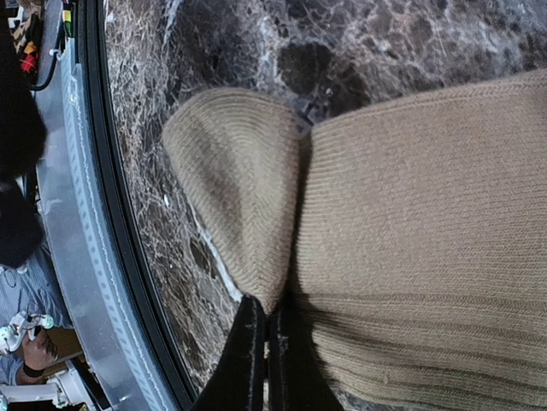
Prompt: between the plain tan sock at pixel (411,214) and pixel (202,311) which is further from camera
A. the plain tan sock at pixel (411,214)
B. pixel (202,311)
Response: B

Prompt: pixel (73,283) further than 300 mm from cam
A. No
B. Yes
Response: B

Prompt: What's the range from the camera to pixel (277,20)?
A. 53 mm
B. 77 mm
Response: B

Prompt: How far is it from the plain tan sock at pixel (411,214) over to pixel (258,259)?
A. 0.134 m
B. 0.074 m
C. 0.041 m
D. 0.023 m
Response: C

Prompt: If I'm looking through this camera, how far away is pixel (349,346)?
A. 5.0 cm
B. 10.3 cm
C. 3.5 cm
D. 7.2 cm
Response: D

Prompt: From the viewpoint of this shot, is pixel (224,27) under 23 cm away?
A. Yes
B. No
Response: A

